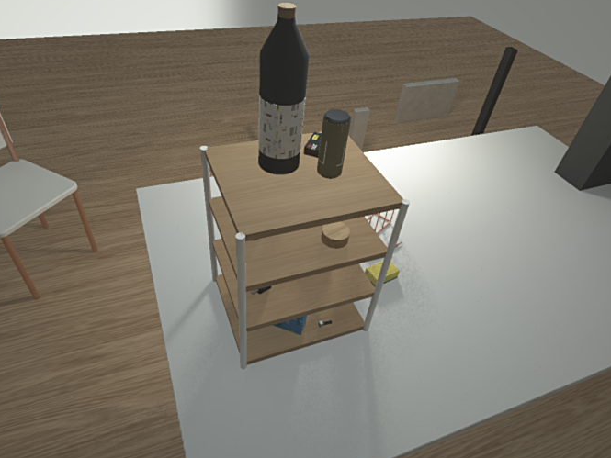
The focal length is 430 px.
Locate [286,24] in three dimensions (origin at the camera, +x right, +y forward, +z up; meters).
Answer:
(-0.032, 0.716, 0.340)

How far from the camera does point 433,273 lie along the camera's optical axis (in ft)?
4.379

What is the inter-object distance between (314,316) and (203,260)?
1.266 ft

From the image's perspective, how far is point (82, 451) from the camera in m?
1.625

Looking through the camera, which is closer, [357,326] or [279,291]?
[279,291]

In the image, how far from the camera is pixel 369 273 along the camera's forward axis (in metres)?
1.271

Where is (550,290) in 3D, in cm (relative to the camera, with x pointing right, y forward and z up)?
(75.0, 132.4, -18.9)

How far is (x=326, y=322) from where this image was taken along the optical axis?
1.130 metres

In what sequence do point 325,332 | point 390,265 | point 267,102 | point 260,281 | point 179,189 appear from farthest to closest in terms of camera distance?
point 179,189 → point 390,265 → point 325,332 → point 260,281 → point 267,102

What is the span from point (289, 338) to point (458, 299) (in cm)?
52.0

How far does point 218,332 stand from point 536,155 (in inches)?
62.80

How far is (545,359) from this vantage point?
1.140 metres

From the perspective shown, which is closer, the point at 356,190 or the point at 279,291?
the point at 356,190

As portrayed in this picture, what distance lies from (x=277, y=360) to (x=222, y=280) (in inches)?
11.36

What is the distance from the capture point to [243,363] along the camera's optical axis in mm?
1022

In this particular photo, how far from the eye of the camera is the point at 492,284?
132.3 centimetres

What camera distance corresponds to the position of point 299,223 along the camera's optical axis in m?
0.785
